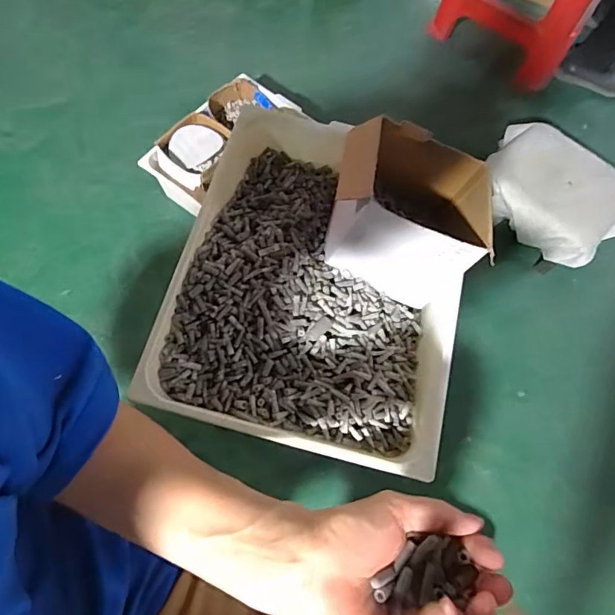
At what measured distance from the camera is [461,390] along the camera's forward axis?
938 millimetres

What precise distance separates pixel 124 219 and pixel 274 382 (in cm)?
75.2

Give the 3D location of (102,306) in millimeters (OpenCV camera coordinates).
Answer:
(-433, -2, 956)

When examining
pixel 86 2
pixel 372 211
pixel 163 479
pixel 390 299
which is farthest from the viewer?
pixel 86 2

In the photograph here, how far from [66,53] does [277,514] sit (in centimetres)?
134.8

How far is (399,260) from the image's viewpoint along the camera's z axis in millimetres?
439

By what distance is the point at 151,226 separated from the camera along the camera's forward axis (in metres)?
1.014

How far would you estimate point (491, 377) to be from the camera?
950 mm

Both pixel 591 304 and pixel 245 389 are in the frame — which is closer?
pixel 245 389

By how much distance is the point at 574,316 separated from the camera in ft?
3.236

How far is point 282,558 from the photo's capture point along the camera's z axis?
0.239 meters

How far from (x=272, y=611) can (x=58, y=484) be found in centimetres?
15.5

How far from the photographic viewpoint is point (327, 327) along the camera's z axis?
441mm

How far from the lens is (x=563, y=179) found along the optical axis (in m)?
0.944

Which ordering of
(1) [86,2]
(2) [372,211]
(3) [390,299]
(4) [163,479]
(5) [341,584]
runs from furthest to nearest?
(1) [86,2] → (3) [390,299] → (2) [372,211] → (4) [163,479] → (5) [341,584]

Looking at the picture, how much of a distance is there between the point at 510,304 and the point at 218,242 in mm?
750

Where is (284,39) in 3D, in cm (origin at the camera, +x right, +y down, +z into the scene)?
(-5.9, -70.1, 118.1)

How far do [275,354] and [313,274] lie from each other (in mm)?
87

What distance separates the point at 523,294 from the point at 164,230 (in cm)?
81.0

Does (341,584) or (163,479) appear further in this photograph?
(163,479)

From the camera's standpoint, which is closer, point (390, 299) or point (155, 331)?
point (155, 331)

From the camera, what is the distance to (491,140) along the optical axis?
1.206m

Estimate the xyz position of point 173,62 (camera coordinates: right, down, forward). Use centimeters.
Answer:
(-33.8, -61.6, 113.9)
